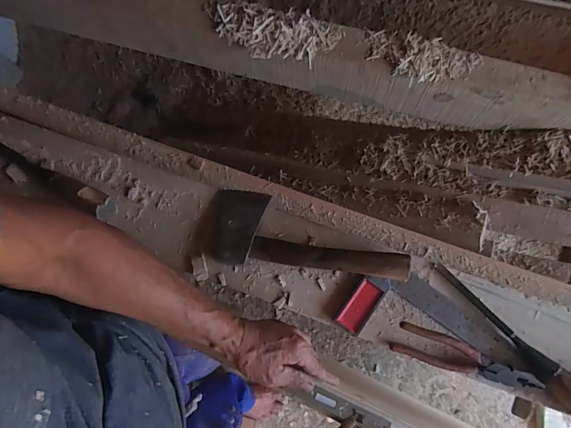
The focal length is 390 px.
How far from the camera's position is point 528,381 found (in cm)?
50.8

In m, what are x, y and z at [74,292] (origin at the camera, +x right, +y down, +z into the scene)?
(-0.198, 0.074, 0.362)

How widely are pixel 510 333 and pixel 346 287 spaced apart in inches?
9.05

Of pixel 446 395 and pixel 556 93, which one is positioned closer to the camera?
pixel 556 93

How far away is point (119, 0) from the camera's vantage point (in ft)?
2.194

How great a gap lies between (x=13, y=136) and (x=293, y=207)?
1.601 ft

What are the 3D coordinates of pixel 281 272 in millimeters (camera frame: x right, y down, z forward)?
(-6, 87, 577)

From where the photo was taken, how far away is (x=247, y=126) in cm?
108.0

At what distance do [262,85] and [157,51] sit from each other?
477 millimetres

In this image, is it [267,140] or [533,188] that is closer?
[533,188]

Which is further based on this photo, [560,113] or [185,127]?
[185,127]

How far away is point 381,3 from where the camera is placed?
906 millimetres

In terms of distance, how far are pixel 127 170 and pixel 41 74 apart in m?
1.123

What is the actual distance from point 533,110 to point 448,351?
0.406 meters

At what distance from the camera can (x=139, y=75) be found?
1.336 meters

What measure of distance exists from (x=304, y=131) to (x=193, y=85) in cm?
51.1

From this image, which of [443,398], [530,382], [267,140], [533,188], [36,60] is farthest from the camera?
[36,60]

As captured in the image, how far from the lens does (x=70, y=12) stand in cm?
71.6

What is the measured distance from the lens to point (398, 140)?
2.601ft

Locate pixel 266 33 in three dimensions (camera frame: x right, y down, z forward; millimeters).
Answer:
(-31, -297, 632)

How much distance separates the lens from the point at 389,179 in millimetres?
815

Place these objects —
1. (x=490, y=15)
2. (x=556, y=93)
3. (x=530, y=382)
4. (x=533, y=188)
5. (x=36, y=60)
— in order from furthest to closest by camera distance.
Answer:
(x=36, y=60) → (x=490, y=15) → (x=533, y=188) → (x=556, y=93) → (x=530, y=382)

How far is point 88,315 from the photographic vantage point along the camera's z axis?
40.6cm
